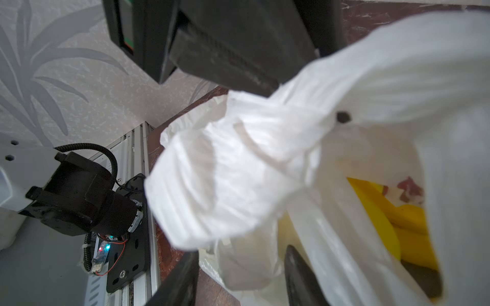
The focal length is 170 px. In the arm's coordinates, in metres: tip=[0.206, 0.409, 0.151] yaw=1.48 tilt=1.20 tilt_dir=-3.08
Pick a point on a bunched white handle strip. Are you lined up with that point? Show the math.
Bunched white handle strip: at (239, 164)
Where the gripper would land if it went straight down: (240, 252)
Gap right in the image ≈ 0.025 m
Gap up in the image ≈ 0.005 m
Image right, in the arm's axes = (cos(yaw), sin(yaw)) = (cos(1.48), sin(1.48)) = (0.091, 0.996)
Image up, in the arm's axes = (-sin(yaw), cos(yaw)) = (-0.996, 0.091)
Move = gap right × image right + gap up × image up = 0.025 × (0.091, 0.996) + 0.005 × (-0.996, 0.091) = (-0.003, 0.025) m
Target = tip + move = (0.206, 0.409) + (-0.003, 0.025) = (0.203, 0.434) m
Length of the move = √((-0.003)² + 0.025²) = 0.025 m
Lined up (within 0.02 m)? 0.025 ≥ 0.02, so no
